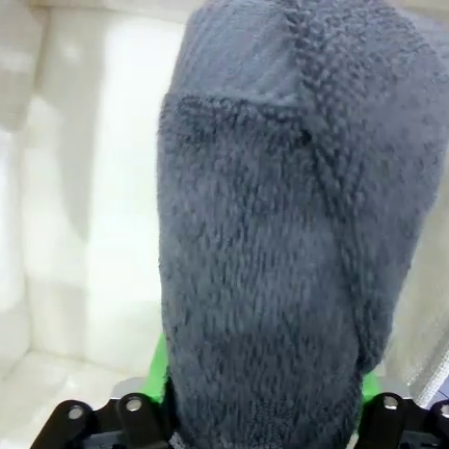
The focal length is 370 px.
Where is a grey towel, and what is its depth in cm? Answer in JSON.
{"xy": [309, 119], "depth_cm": 6.8}
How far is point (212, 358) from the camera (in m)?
0.09
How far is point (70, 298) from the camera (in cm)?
22.4
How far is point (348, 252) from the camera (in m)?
0.08
